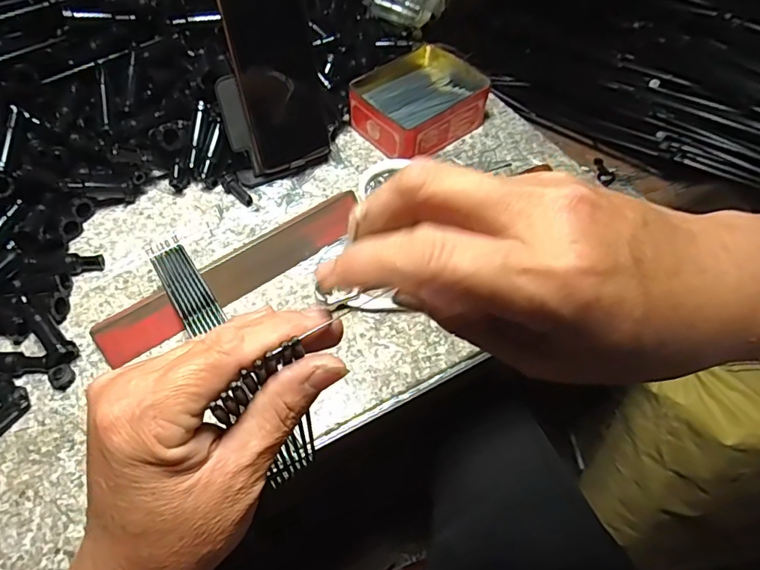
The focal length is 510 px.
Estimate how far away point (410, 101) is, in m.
0.525
